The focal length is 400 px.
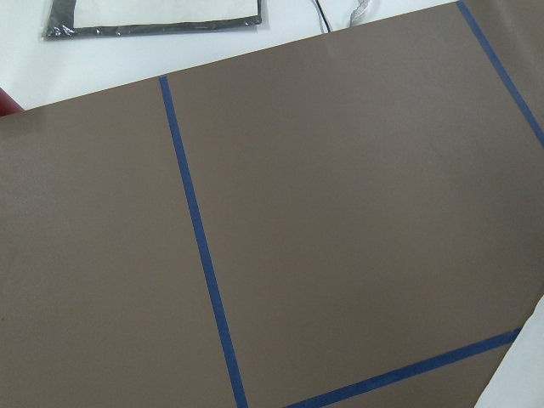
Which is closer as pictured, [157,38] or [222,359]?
[222,359]

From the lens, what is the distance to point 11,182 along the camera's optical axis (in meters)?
0.45

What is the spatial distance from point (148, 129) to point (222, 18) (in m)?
0.29

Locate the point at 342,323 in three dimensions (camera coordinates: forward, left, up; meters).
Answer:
(0.388, -0.069, -0.115)

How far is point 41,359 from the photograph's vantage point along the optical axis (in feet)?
1.25

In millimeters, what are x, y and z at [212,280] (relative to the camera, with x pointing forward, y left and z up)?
(405, 62, -76)

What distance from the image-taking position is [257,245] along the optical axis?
1.366ft

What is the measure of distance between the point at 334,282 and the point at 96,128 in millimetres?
326

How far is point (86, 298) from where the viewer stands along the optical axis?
0.40 metres

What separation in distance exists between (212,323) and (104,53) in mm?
480

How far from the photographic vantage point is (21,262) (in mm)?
415

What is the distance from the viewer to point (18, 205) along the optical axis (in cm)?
43.7

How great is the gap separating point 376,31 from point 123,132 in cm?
34.1

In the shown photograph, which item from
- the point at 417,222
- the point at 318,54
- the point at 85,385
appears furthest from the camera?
the point at 318,54

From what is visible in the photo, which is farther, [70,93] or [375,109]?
[70,93]

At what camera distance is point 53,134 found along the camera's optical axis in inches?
18.35

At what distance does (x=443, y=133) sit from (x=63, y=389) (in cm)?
47.8

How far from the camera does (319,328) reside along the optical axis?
387 millimetres

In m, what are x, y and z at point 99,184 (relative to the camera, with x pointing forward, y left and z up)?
(0.444, 0.194, 0.025)

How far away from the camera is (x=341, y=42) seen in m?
0.50

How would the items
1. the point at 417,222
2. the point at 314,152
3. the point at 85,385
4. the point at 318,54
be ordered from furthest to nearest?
the point at 318,54
the point at 314,152
the point at 417,222
the point at 85,385

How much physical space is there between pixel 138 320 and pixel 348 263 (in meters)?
0.22

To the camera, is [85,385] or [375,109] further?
[375,109]
